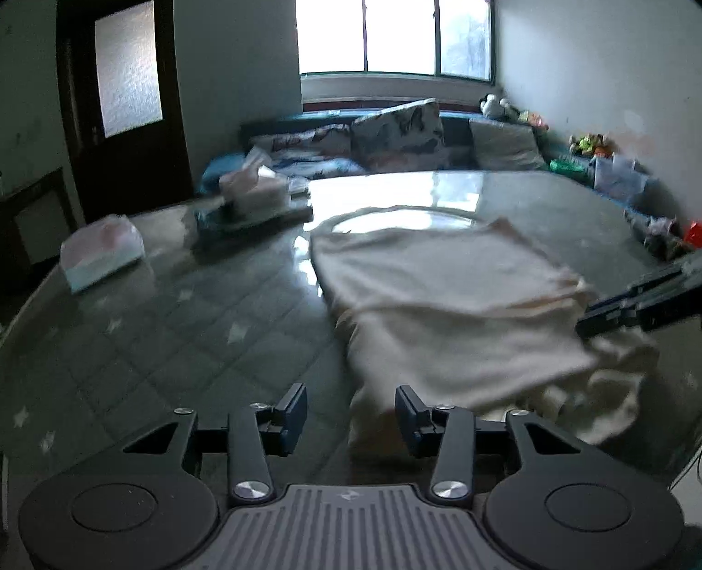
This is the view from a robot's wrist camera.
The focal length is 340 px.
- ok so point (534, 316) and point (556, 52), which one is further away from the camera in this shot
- point (556, 52)
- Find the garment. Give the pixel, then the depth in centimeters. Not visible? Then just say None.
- (446, 308), 26 cm
